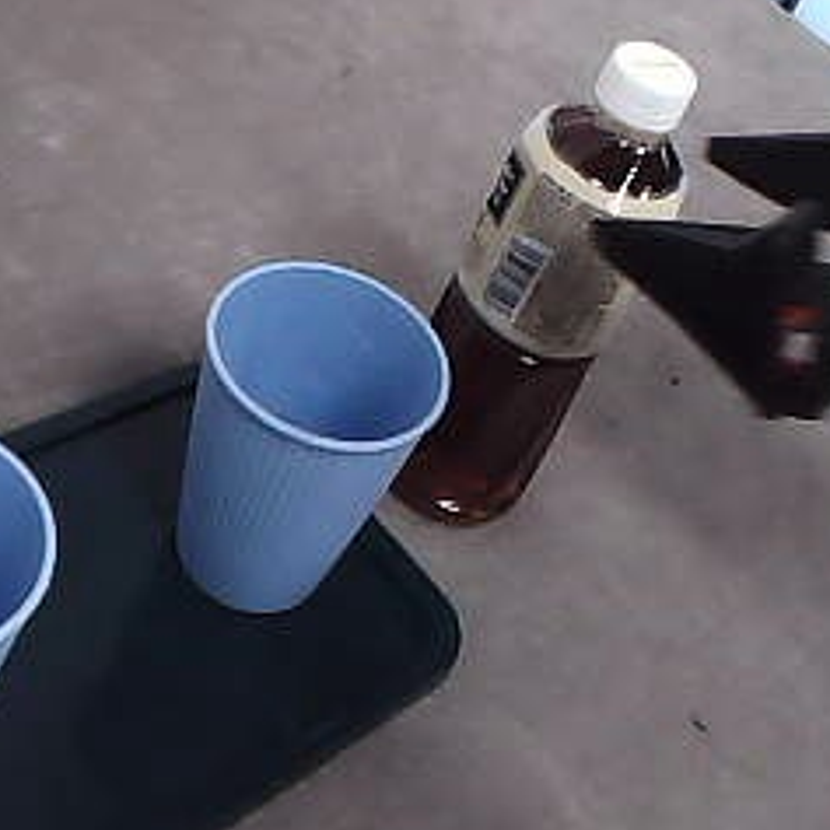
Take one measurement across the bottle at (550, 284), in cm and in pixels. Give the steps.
Actual size: about 5.7 cm
Edges: (472, 242), (610, 317)
Size in the image = sqrt((610 - 472)^2 + (317 - 242)^2) = 157 px
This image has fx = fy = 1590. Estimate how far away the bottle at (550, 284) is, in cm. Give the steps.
Depth = focal length * actual size / size in the image = 1590 * 5.7 / 157 = 57.7 cm
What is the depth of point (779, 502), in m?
0.709
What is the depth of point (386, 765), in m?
0.546
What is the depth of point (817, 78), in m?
1.030
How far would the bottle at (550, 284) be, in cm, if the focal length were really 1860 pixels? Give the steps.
Depth = focal length * actual size / size in the image = 1860 * 5.7 / 157 = 67.5 cm
